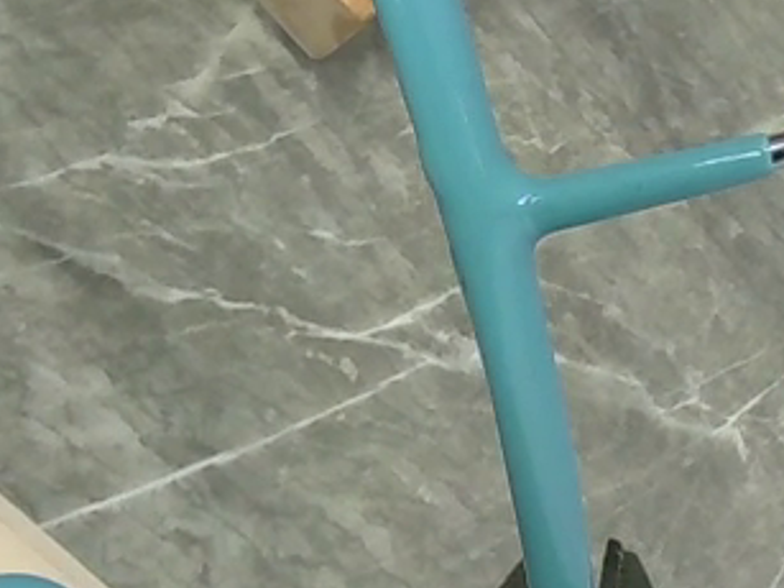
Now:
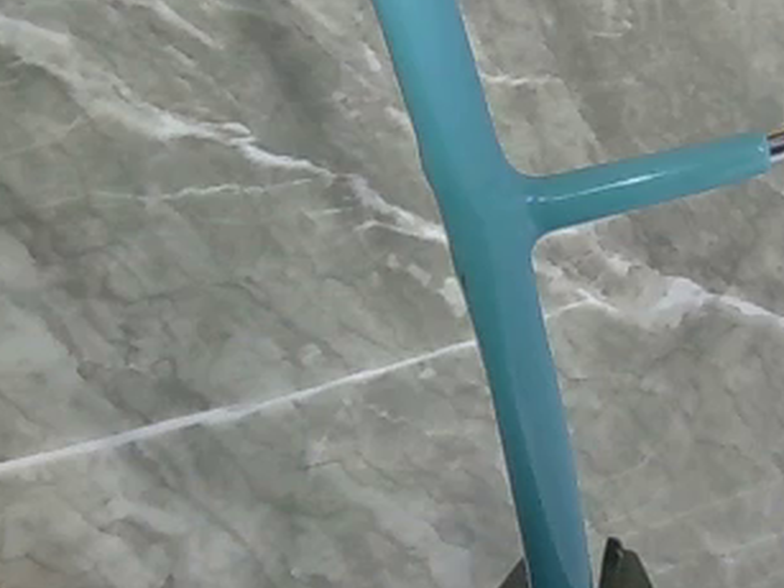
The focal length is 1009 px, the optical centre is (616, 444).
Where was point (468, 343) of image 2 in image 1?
[365, 394]
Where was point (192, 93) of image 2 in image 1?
[185, 276]
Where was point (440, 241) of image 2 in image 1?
[335, 337]
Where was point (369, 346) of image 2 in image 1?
[303, 405]
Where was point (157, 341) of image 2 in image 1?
[181, 417]
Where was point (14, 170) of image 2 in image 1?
[95, 330]
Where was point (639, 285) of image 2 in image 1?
[457, 347]
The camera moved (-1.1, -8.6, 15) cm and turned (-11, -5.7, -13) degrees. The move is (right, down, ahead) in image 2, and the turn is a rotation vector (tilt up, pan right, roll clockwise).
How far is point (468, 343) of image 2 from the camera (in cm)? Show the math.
In image 1: (365, 394)
Lens distortion: small
Corrected for the turn = (365, 394) rotated by (11, 5.7, 13) degrees = (502, 154)
Parallax in y = 154 - 343 = -189 px
Pixels from centre = 154 - 444 = -290 px
Depth = (focal length · move down - pixels from centre · move ahead) / parallax = (1009 · (-8.6) - (-290) · 15) / (-189) = (-8677.4 - (-4350)) / (-189) = -4327.4 / (-189) = 22.9 cm
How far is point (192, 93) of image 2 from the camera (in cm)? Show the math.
In image 1: (185, 276)
Lens distortion: small
Corrected for the turn = (185, 276) rotated by (11, 5.7, 13) degrees = (348, -7)
Parallax in x = 348 - 192 = 156 px
Pixels from centre = 348 - 616 = -268 px
Depth = (focal length · move right - pixels from centre · move ahead) / parallax = (1009 · (-1.1) - (-268) · 15) / 156 = (-1109.9 - (-4020)) / 156 = 2910.1 / 156 = 18.7 cm
